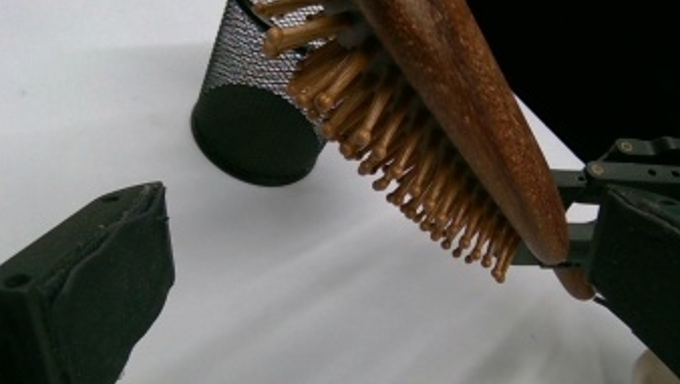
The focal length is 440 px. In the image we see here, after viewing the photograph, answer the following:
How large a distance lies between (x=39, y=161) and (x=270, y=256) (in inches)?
4.72

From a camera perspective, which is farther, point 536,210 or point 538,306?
point 538,306

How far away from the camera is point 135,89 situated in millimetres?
266

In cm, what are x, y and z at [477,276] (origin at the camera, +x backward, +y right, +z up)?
(-30.2, 9.7, -5.9)

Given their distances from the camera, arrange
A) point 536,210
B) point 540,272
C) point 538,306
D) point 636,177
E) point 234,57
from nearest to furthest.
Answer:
point 536,210 → point 636,177 → point 234,57 → point 538,306 → point 540,272

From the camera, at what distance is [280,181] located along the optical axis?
26.9cm

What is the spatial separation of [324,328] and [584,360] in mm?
199

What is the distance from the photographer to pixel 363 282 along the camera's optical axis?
25.5 cm

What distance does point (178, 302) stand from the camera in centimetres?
20.0

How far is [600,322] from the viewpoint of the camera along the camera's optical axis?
1.090 ft

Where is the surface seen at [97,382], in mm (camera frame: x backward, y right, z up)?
(-70, -39, -31)

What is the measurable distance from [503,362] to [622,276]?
0.690 ft

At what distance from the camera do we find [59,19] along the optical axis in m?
0.273

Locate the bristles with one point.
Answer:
[399, 159]

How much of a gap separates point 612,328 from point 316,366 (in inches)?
10.18

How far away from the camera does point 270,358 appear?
20.4 centimetres

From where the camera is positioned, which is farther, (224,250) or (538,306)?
(538,306)

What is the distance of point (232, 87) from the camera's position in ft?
0.737
